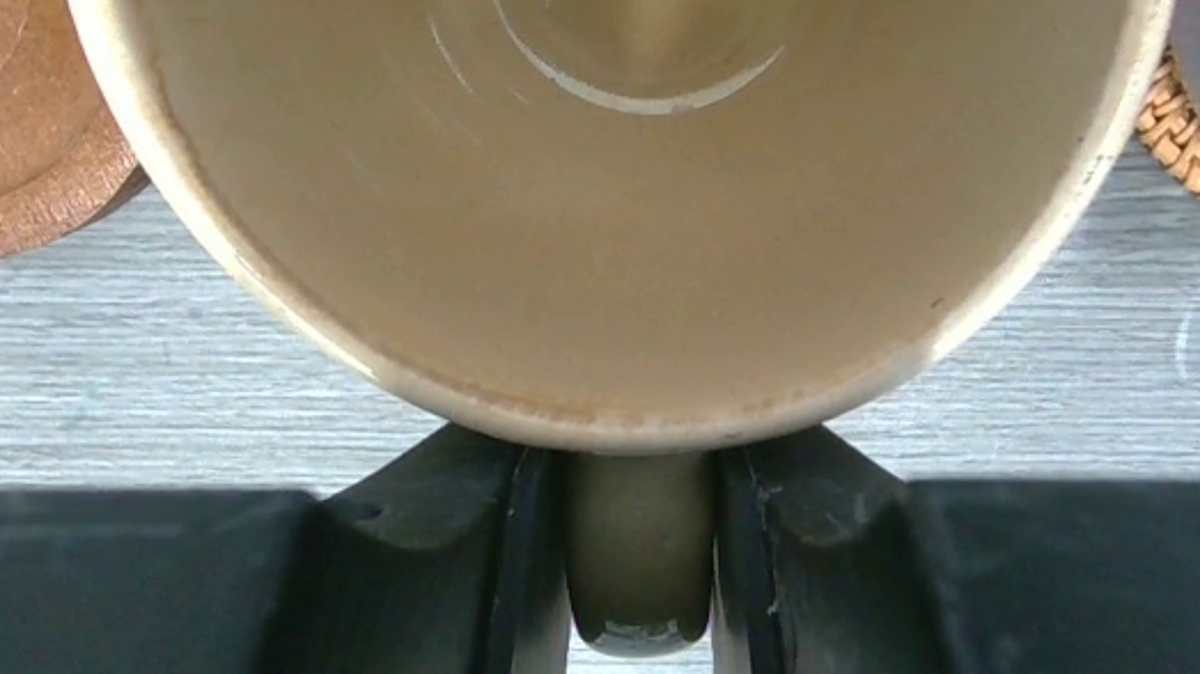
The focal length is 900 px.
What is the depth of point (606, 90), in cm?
14.3
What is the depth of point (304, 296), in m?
0.078
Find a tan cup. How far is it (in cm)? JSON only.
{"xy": [636, 53], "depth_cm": 14.3}
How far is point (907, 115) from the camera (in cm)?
10.3
